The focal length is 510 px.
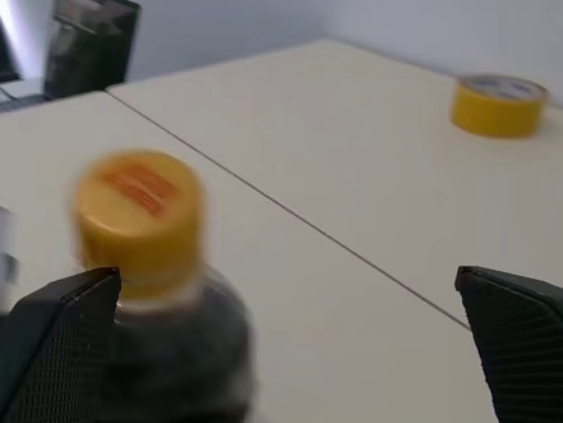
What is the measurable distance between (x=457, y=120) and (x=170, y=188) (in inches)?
18.80

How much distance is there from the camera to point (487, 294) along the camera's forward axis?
0.096 m

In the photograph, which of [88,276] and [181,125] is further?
[181,125]

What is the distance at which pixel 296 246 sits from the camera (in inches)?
14.01

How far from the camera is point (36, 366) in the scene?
0.062m

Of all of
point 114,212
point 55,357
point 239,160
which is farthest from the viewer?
point 239,160

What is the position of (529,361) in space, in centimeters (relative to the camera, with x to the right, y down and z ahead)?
(3.9, 2.4, 8.1)

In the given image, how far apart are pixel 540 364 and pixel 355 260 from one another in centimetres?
26.8

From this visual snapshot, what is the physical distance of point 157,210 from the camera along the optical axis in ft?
0.368

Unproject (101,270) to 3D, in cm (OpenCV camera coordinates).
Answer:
(-3.6, 1.2, 9.7)

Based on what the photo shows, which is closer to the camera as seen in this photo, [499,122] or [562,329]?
[562,329]

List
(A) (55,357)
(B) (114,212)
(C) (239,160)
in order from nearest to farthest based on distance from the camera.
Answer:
(A) (55,357) < (B) (114,212) < (C) (239,160)

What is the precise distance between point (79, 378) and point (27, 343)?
0.60 inches

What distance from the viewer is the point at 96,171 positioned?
0.400 ft

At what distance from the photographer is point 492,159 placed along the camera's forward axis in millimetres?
486

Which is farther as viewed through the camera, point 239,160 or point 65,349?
point 239,160

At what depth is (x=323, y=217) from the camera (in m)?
0.387

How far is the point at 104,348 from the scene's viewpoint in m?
0.088

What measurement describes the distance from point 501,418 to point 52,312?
7.7 cm

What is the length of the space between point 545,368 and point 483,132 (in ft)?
1.594

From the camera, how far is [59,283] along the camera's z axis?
0.085 m

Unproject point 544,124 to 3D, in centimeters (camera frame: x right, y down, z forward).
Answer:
(27.5, -9.1, 55.9)

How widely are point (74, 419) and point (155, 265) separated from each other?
0.143 ft
